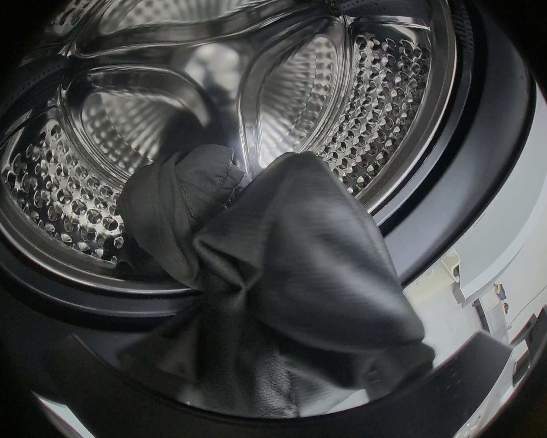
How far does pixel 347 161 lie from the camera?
0.264m

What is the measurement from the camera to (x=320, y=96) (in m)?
0.250

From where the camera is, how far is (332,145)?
290 millimetres

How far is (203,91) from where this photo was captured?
14.9 cm

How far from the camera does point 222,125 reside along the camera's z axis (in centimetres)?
19.3

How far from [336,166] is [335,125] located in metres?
0.096

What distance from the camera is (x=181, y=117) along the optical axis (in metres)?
0.170

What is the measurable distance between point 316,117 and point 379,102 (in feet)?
0.456

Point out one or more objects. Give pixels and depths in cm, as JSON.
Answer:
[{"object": "drum", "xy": [342, 103], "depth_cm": 24.6}]

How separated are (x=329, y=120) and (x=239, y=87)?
0.215 m

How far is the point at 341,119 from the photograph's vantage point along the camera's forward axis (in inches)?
10.30

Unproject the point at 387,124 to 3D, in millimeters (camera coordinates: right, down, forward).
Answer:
(196, -160, 185)

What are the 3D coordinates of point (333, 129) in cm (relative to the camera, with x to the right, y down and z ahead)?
(13.4, -19.7, 28.2)

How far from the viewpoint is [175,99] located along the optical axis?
0.473ft

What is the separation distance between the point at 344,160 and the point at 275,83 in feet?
0.625
